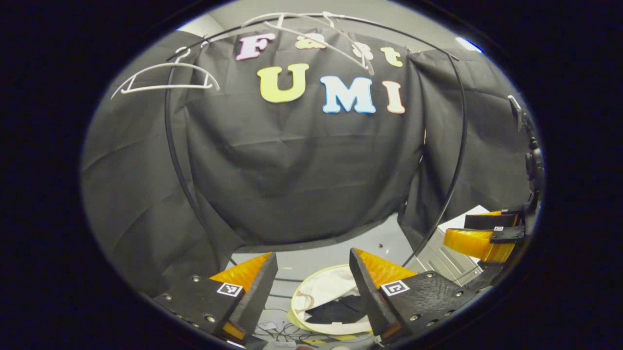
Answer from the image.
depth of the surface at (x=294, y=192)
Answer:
~38.0 in
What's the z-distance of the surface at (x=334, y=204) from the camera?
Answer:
~40.3 in
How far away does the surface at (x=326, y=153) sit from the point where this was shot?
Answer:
~35.1 in
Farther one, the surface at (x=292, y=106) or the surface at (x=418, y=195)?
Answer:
the surface at (x=418, y=195)
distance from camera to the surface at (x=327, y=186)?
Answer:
~37.9 in
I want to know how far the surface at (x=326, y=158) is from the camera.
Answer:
~35.4 in
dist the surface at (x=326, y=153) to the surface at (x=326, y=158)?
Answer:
~1.2 in
